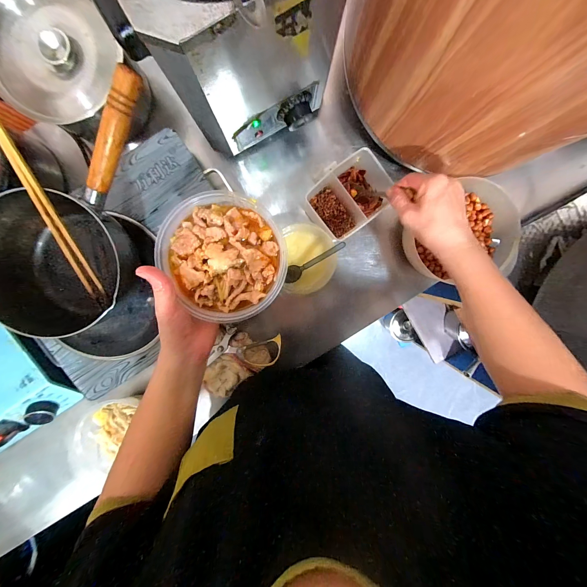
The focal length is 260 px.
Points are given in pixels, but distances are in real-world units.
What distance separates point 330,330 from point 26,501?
3.436ft

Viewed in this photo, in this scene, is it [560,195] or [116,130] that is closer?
[116,130]

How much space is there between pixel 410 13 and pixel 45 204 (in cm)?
43.7

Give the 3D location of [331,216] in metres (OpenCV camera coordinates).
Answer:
(0.065, -0.131, 0.452)

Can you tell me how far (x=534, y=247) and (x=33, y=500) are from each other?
4.694 feet

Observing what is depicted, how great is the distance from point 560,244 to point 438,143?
1.049 feet

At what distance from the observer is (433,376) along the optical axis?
4.144 ft

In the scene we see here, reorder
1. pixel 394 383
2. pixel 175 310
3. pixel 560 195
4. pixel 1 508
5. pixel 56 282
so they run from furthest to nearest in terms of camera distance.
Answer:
pixel 394 383 → pixel 1 508 → pixel 560 195 → pixel 56 282 → pixel 175 310

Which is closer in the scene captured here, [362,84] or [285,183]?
[362,84]

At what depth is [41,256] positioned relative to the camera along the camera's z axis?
39.0 centimetres

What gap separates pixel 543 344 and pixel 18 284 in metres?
0.649

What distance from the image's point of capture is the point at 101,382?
43.4 cm

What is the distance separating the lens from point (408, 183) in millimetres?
342

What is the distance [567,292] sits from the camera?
38.7cm

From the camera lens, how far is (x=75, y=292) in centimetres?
43.3

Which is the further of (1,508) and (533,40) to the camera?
(1,508)

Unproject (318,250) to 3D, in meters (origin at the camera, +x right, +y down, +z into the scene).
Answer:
(0.044, -0.075, 0.458)

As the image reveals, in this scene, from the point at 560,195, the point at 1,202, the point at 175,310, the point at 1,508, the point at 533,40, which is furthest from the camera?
the point at 1,508

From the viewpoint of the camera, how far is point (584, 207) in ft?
1.467

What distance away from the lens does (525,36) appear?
0.195 meters

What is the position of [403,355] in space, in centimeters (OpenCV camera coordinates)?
(53.4, 30.1, 127.5)

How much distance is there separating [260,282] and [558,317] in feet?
1.461

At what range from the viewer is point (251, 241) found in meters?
0.310
